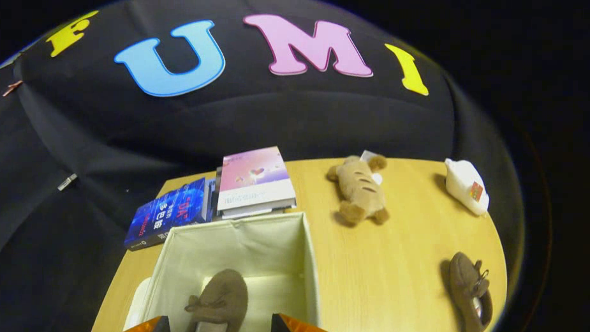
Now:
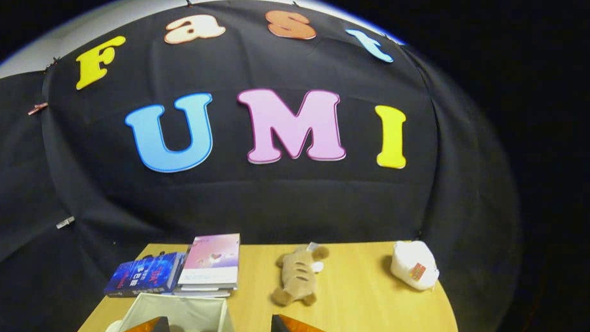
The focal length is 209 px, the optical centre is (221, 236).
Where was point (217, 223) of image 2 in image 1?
[247, 143]
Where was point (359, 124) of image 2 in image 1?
[376, 51]
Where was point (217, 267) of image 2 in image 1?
[263, 182]
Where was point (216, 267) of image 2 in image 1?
[262, 182]
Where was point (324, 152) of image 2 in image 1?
[351, 68]
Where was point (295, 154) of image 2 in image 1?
[321, 67]
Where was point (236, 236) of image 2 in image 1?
[274, 149]
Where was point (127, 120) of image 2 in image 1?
[117, 59]
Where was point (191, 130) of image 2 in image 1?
[197, 52]
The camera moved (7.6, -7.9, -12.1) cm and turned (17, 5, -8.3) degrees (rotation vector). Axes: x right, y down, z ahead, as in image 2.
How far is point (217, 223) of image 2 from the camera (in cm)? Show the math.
Match in image 1: (247, 143)
Lens distortion: too large to triangulate
Estimated depth ≈ 84.8 cm
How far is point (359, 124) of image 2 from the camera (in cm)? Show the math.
Match in image 1: (376, 51)
Lens distortion: too large to triangulate
Estimated depth ≈ 51.2 cm
